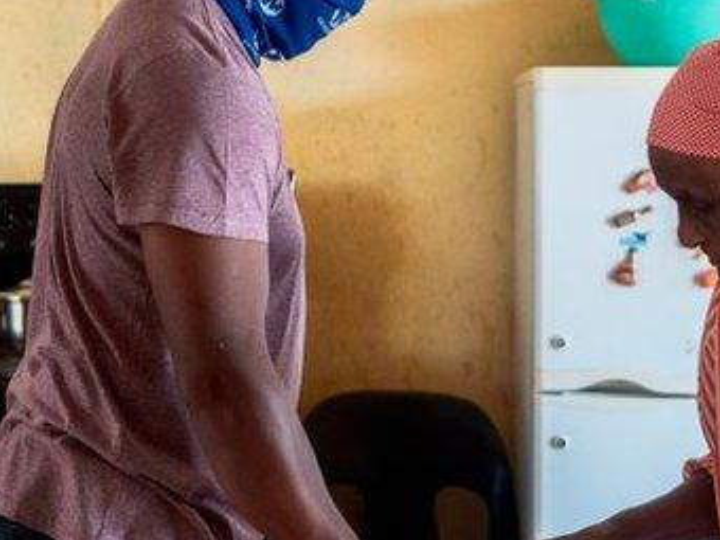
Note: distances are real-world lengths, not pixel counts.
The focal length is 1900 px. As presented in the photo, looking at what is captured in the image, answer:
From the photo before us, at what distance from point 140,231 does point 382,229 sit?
185 centimetres

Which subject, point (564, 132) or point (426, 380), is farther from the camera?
point (426, 380)

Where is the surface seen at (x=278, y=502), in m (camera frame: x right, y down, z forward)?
(-0.07, 0.21, 1.75)

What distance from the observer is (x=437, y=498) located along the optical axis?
3531 mm

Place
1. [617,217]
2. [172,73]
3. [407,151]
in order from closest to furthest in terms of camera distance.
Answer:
[172,73]
[617,217]
[407,151]

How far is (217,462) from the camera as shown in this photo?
1751mm

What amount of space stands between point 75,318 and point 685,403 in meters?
1.42

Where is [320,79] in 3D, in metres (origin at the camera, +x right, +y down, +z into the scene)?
(-0.07, -0.35, 3.55)

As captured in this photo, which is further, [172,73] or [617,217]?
[617,217]

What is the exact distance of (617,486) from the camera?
302 centimetres

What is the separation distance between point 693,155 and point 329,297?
85.8 inches

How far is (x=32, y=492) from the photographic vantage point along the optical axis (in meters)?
1.83

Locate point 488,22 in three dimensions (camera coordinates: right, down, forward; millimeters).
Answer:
(237, -456, 3516)

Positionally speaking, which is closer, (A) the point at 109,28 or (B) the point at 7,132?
(A) the point at 109,28

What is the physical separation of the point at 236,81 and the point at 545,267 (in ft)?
4.31

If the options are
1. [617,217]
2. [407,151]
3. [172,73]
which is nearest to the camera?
[172,73]

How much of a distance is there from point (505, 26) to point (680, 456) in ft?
3.06

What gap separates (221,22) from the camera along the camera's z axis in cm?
184

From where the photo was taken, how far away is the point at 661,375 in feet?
9.88

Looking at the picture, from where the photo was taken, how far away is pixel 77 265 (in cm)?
183

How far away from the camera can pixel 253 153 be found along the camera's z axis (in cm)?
175

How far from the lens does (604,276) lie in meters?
3.01

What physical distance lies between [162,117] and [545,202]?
4.49ft
